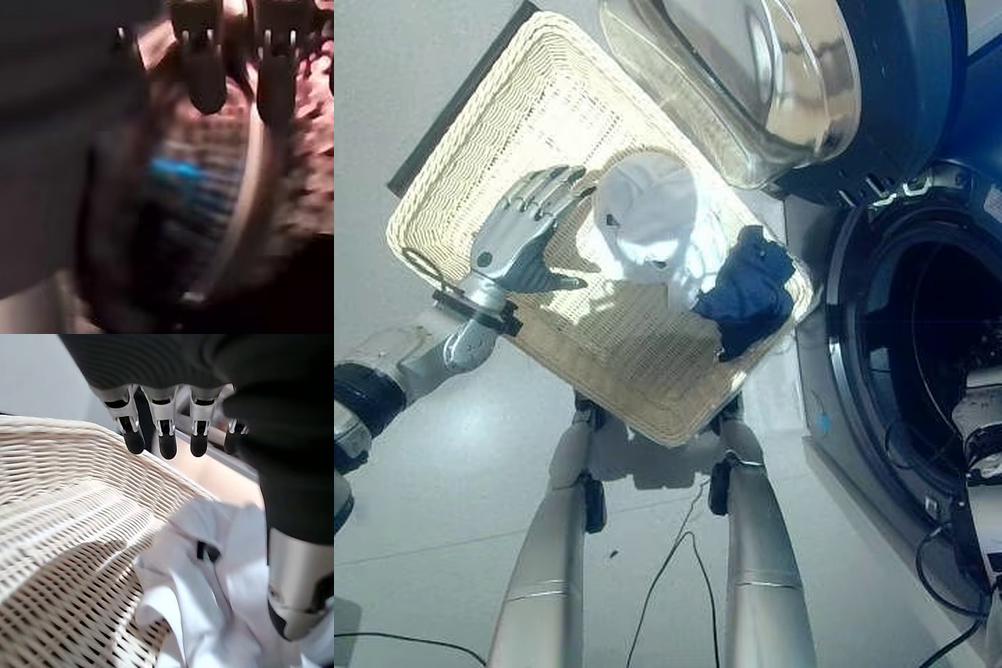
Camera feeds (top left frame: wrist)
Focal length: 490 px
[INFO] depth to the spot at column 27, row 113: 6.0cm
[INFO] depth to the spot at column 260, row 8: 13.3cm
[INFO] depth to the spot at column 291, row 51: 14.2cm
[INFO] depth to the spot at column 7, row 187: 6.4cm
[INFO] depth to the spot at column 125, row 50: 6.6cm
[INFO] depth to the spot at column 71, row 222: 7.2cm
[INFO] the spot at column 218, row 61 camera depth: 15.2cm
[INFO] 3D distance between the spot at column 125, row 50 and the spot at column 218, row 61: 9.0cm
